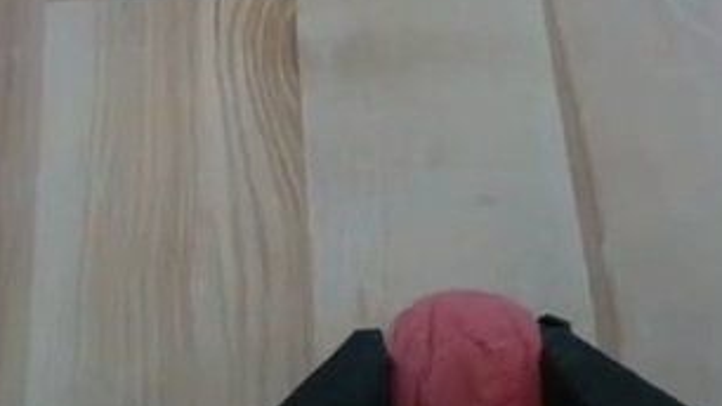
Depth to point (274, 152), please.
Options: 7 cm | 13 cm
Answer: 13 cm
How far from the camera would you say point (300, 41) is?
Options: 8 cm | 5 cm | 13 cm
Answer: 13 cm
camera to point (307, 232) distance pls
Options: 25 cm | 50 cm | 12 cm | 102 cm
Answer: 12 cm
Work out how far point (399, 36) is from the camera's viewpoint.
Options: 54 cm | 7 cm | 27 cm | 13 cm
Answer: 13 cm
please estimate depth for point (1, 364)
Options: 12 cm | 22 cm
Answer: 12 cm
What distance separates point (543, 3) from the camera?
Options: 6 cm | 14 cm | 3 cm
Answer: 14 cm
